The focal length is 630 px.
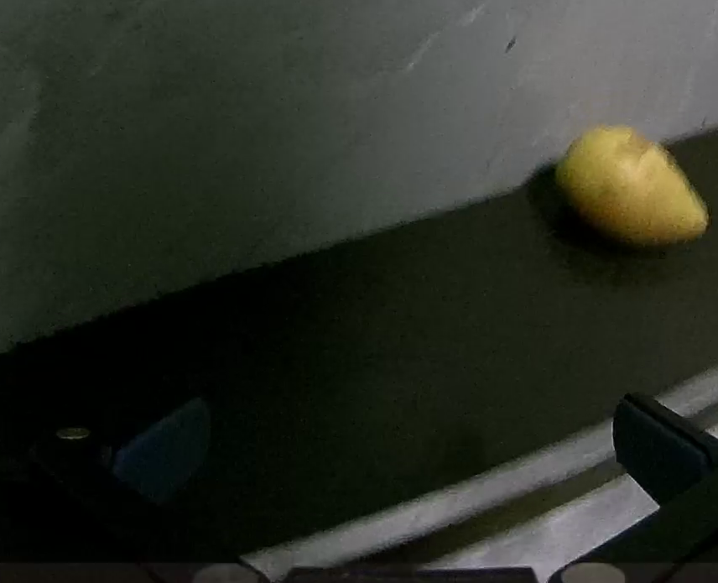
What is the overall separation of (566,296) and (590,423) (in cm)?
6.5

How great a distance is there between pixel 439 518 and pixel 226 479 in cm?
8.4

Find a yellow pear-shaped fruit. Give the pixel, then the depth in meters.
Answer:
[629, 186], 0.267 meters

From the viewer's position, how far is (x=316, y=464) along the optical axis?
24.2 cm

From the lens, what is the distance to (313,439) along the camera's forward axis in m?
0.25

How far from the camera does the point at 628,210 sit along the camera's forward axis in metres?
0.27

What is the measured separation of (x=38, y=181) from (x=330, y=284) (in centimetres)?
14.1

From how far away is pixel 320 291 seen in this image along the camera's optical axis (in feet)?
0.95

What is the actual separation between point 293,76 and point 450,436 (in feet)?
0.53

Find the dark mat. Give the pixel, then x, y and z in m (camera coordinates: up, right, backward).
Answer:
[404,325], at (-0.015, 0.020, -0.281)

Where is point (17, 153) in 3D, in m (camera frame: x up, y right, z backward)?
(0.054, -0.143, -0.231)

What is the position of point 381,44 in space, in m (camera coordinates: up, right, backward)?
(0.106, 0.009, -0.260)

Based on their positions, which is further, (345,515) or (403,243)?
(403,243)

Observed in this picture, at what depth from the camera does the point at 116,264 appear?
294mm

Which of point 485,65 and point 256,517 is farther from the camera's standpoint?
point 485,65

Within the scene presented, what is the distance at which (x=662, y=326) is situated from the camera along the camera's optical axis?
0.893 ft

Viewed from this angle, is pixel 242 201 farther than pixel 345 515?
Yes

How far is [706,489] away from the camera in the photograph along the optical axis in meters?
0.08

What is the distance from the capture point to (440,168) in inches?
12.89
